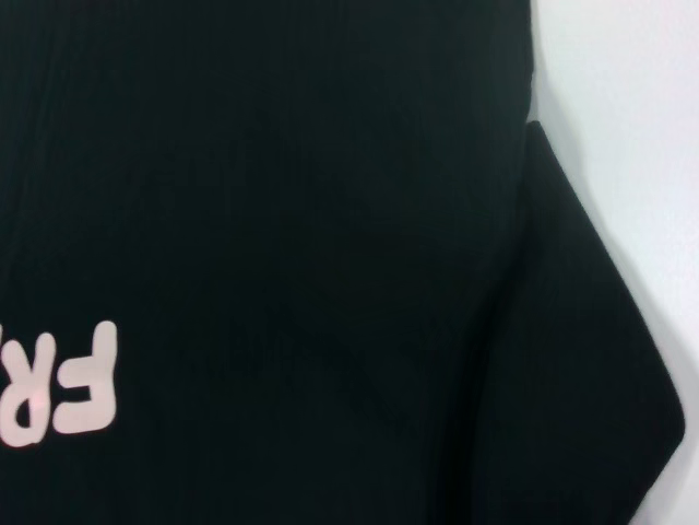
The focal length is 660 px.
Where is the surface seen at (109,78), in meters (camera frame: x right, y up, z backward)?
(-0.134, 0.101, -0.363)

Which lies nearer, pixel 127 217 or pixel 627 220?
pixel 627 220

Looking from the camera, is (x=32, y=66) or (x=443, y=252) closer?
(x=443, y=252)

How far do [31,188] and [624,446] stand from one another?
1.037 ft

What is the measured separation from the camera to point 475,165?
9.71 inches

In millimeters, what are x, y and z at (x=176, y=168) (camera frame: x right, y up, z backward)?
(-86, 45, -317)

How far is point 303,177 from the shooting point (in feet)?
0.925

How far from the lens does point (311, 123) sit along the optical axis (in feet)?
0.953

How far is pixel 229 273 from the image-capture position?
28.1 cm

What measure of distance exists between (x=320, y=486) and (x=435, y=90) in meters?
0.158

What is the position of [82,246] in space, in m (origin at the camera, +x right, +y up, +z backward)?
(-0.134, 0.008, -0.326)

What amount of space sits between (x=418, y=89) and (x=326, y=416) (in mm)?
135

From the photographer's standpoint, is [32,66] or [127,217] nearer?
[127,217]

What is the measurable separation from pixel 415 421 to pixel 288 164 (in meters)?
0.125

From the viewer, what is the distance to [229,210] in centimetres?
29.4

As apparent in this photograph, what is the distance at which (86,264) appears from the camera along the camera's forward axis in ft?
1.051

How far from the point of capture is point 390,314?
0.242 metres

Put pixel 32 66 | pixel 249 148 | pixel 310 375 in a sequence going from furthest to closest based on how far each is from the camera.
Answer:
pixel 32 66 → pixel 249 148 → pixel 310 375

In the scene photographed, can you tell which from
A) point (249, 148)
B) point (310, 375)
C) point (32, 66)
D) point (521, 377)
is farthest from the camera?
point (32, 66)

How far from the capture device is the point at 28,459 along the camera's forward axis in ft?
0.966

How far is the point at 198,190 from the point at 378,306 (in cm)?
11.3

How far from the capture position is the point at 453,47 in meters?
0.270

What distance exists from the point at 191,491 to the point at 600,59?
0.222 meters
